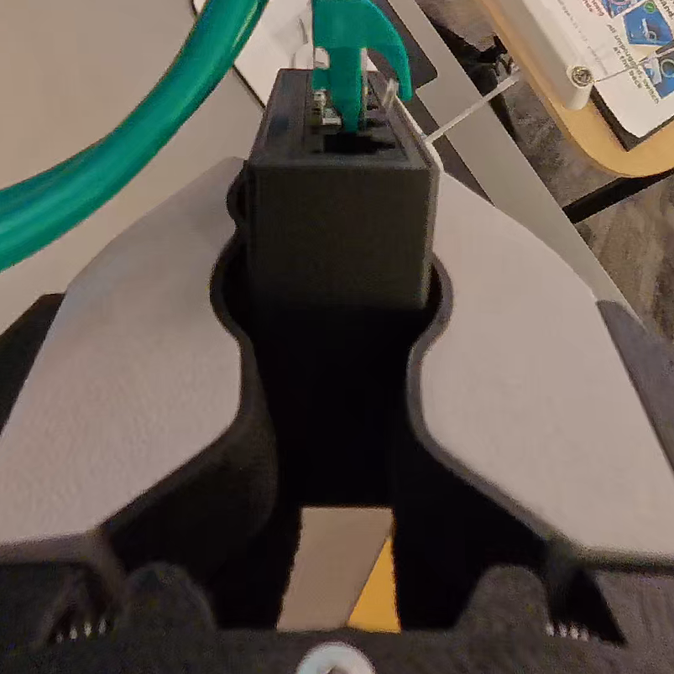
the black switch near (337, 247) range from camera (centimetres):
8.5
the point at (221, 211) range from camera (centimetres):
10.7
the point at (565, 241) range from camera (centimetres):
71.4
the point at (449, 524) range from camera (centimetres):
7.6
the point at (489, 626) range from camera (centimetres):
6.1
the point at (256, 466) range from camera (centimetres):
7.9
